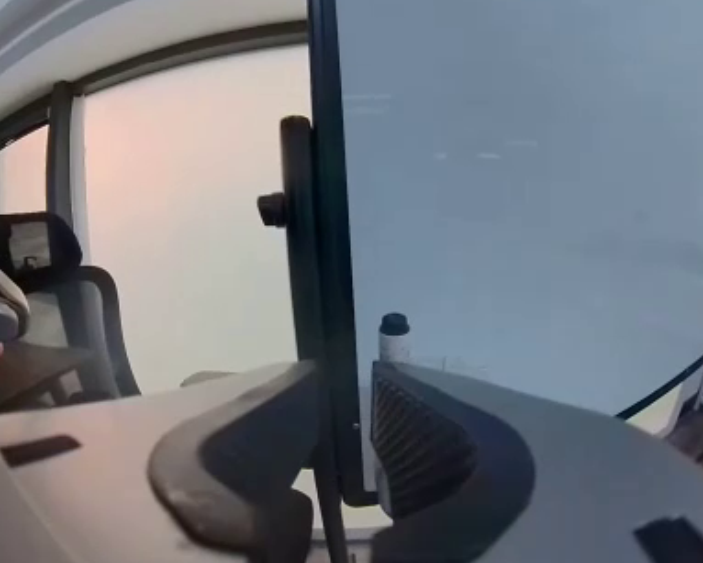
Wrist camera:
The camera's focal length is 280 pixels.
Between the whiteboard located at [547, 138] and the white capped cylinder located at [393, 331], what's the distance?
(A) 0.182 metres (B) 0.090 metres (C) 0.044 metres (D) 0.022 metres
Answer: (A)
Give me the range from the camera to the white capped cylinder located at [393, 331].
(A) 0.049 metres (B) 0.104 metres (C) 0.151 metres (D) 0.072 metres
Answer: (C)
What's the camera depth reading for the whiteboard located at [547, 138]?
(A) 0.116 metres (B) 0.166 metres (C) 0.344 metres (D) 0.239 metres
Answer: (B)
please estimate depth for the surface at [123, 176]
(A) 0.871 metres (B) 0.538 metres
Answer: (A)
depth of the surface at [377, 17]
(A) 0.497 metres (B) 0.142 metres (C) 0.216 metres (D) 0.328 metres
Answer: (B)
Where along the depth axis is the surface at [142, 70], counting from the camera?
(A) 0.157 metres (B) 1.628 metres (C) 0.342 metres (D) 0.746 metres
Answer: (D)
